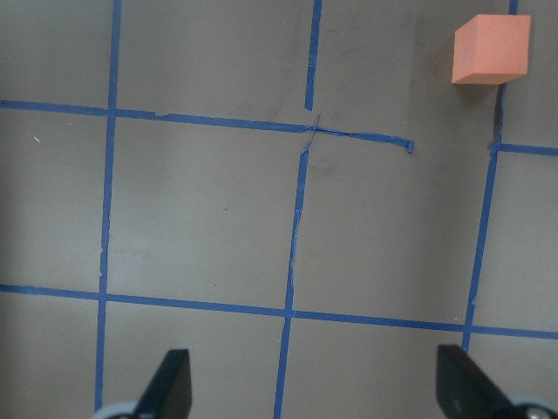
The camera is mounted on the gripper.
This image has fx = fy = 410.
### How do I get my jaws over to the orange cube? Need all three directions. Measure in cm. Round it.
21 centimeters to the right, then 20 centimeters up, then 30 centimeters forward

